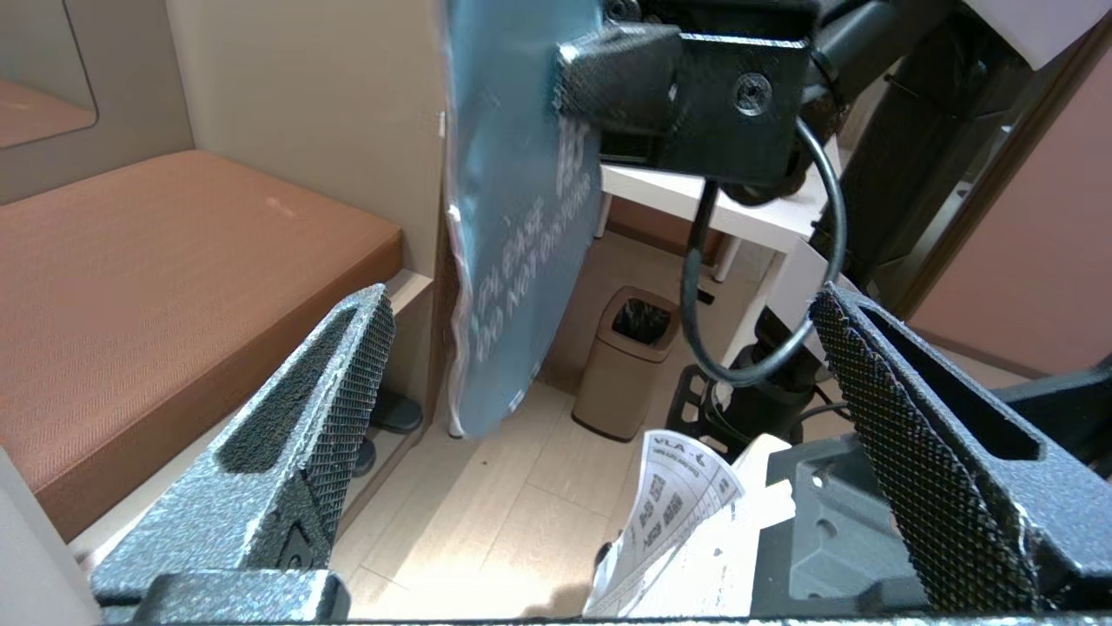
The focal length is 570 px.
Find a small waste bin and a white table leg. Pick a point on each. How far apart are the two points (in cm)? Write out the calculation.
Small waste bin: pixel (638, 324), depth ~ 132.4 cm
White table leg: pixel (719, 270), depth ~ 191.8 cm
Offset in the image plane ~ 40.3 cm
Depth offset = 191.8 - 132.4 = 59.4 cm
Straight-line distance = sqrt(offset in the image plane**2 + depth offset**2) = sqrt(40.3**2 + 59.4**2) = 71.8 cm
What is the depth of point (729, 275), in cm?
198.3
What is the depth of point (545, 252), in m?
0.12
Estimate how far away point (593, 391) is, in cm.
128.4
